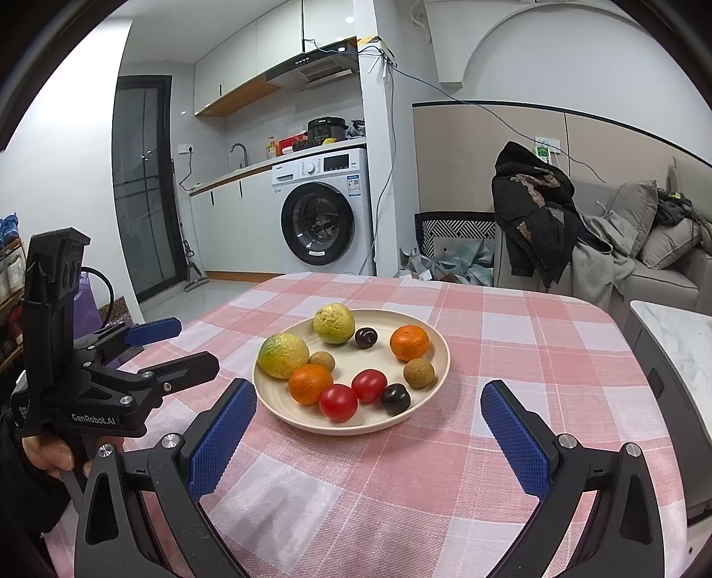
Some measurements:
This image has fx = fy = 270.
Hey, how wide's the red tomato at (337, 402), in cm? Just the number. 3.1
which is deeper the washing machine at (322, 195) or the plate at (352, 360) washing machine
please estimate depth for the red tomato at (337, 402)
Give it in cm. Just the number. 20.4
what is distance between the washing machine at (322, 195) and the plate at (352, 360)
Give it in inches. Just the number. 50.4
